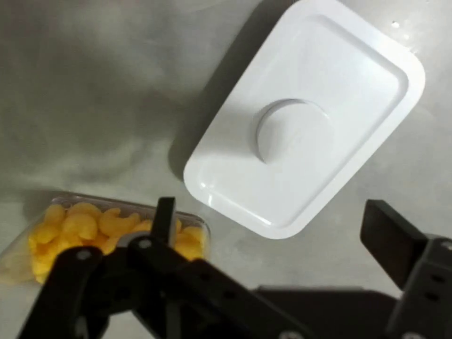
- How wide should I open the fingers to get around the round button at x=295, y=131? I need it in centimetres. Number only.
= 5.2
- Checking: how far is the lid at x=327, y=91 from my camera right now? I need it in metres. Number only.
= 0.232
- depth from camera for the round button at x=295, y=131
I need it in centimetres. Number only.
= 24.1
